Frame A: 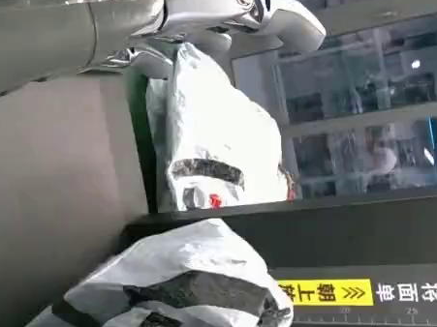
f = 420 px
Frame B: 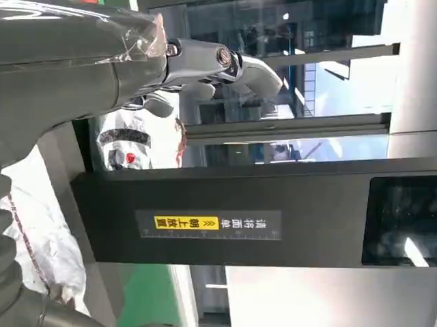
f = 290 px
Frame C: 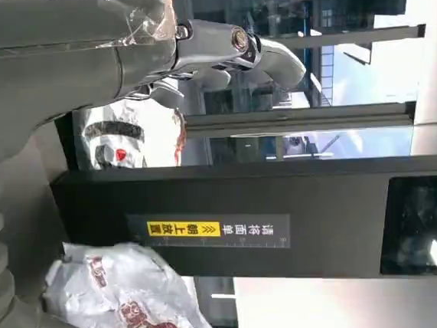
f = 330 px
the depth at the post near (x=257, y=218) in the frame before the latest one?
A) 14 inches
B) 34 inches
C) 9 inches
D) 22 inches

A

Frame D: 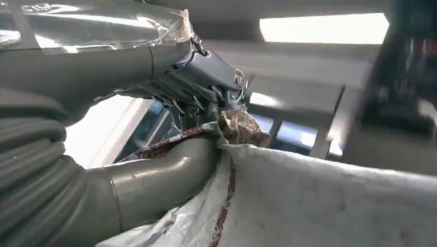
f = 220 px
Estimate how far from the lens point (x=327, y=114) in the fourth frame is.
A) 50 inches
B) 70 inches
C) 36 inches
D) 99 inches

B

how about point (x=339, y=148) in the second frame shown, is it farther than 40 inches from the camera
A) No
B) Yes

B

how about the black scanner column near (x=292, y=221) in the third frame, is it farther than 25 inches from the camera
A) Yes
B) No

B

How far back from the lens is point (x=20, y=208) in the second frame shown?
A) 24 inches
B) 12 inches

B

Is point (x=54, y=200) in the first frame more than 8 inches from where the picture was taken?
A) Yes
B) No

A

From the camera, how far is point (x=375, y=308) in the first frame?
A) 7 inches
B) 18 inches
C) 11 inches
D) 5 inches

C

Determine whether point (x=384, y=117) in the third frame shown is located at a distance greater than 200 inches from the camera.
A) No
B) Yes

A

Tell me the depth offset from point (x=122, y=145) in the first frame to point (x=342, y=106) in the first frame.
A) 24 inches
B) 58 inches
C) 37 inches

B

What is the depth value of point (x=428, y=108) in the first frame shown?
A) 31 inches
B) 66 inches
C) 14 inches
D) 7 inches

B

